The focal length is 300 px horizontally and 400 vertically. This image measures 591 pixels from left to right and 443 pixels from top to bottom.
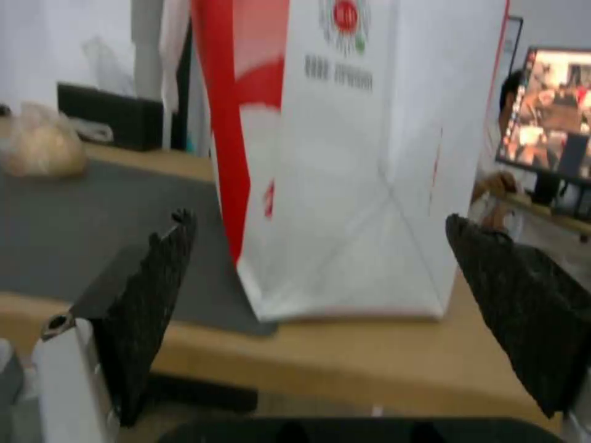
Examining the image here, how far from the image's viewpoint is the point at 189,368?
215 mm

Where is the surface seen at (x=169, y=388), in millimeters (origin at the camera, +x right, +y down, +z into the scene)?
(-489, 486, 1151)

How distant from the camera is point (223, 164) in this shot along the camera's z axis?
0.250 m

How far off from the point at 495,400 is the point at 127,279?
0.244 metres

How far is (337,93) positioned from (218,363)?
17.2cm

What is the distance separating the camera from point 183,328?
0.730 feet

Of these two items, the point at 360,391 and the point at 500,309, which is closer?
the point at 500,309

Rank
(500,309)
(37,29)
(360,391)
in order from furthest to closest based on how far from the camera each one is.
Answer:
(37,29) > (360,391) > (500,309)

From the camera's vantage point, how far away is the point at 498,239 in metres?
0.097

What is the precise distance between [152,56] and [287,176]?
2.841ft

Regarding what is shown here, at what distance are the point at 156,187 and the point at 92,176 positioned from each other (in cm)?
10.2

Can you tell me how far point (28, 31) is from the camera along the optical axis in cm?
78.8

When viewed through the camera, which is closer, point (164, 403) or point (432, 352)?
point (432, 352)

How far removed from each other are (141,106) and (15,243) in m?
0.488

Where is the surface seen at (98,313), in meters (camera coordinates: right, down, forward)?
(-0.048, 0.017, 0.073)

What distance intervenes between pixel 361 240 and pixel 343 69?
0.331 feet

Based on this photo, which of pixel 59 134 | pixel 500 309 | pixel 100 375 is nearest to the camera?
pixel 100 375

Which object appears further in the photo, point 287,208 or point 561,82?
point 561,82

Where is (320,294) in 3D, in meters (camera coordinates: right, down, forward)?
(0.020, 0.045, 0.246)

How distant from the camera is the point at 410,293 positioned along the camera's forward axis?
267mm

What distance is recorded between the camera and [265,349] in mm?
217

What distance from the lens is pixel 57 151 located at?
0.448m

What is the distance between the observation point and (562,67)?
103.4 cm
